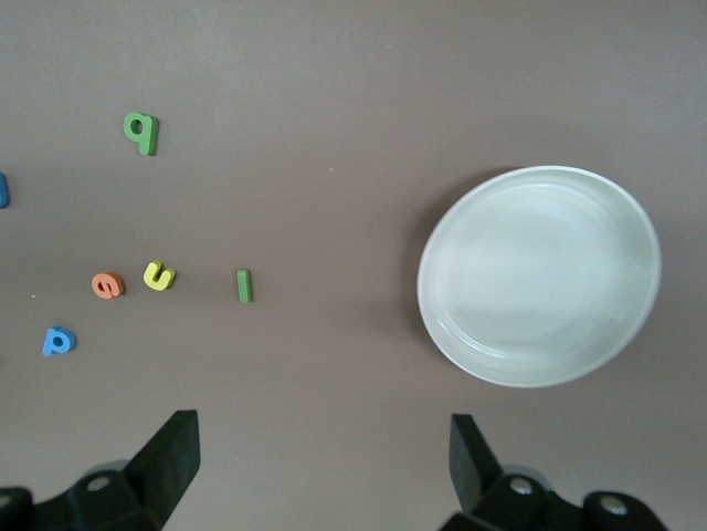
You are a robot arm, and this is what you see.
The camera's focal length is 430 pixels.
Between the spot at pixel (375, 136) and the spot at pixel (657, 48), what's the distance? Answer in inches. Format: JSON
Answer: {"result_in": 8.8}
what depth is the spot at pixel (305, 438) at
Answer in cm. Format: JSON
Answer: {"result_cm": 45.2}
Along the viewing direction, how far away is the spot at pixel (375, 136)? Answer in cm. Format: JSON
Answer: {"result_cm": 35.5}
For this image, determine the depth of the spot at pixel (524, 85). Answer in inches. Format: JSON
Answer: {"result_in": 13.2}
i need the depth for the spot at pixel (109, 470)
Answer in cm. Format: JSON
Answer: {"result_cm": 11.2}
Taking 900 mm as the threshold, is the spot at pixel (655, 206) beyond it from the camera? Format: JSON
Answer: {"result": false}
